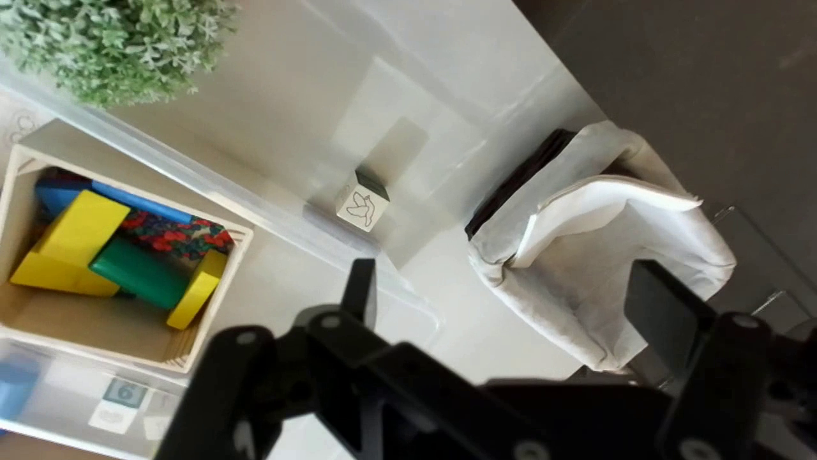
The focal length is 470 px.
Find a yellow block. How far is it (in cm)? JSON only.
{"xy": [208, 272], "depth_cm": 34.5}
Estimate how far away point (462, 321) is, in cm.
47.3
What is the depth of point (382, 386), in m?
0.089
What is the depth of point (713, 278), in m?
0.392
